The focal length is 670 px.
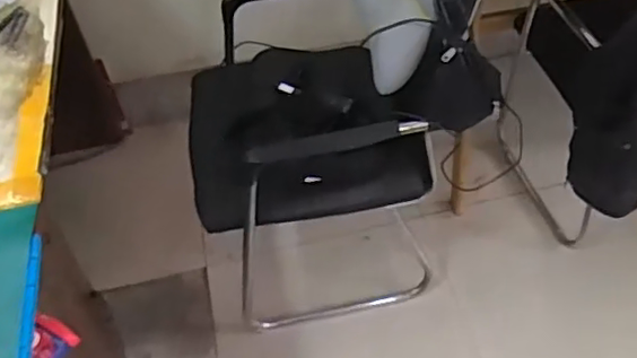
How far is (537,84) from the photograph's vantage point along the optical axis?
161.9 cm

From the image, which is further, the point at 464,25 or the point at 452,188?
the point at 452,188

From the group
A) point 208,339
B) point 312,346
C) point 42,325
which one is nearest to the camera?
point 42,325

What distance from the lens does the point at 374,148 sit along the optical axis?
4.255 feet

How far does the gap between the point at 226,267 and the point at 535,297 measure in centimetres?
80.0

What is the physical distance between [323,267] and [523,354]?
0.523 meters

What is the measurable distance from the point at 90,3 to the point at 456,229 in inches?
44.57

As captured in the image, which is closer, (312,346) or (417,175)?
(417,175)

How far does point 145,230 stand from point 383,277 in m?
0.625

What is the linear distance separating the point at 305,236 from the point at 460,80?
710mm

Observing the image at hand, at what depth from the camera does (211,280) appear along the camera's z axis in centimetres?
175.6

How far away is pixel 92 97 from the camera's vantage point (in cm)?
193.3

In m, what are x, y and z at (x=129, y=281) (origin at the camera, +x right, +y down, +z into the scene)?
(-0.441, 0.240, 1.650)

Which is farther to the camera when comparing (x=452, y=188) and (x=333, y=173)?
(x=452, y=188)

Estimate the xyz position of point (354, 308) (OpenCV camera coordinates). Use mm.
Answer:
(83, 294, 1545)

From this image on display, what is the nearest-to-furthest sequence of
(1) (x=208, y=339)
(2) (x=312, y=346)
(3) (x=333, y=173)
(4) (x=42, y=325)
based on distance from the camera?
(4) (x=42, y=325) → (3) (x=333, y=173) → (2) (x=312, y=346) → (1) (x=208, y=339)

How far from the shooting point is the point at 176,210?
1866 millimetres

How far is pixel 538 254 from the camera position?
5.522 feet

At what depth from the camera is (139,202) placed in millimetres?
1854

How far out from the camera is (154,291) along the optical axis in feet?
5.437

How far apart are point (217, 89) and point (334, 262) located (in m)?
0.512

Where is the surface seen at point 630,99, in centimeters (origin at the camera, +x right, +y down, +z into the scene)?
(56.4, -14.2, 116.3)

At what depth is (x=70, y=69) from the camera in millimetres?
1843
